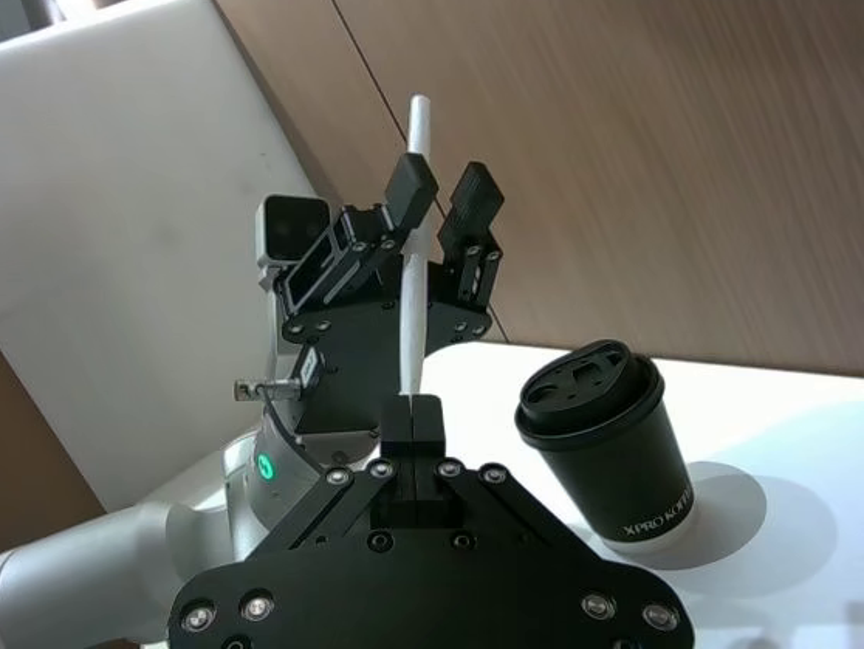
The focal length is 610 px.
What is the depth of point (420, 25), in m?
0.599
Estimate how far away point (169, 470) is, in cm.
94.1
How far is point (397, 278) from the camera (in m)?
0.226
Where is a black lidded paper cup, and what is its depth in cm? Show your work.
Position in the image: (613, 457)
Edge pixels: (567, 357), (658, 540)
Size in pixels = √((658 - 567)² + (540 - 357)²) = 204 px
Physical size ≈ 11.5 cm
Distance from the camera = focal length · physical size / size in pixels = 610 · 11.5 / 204 = 34.4 cm
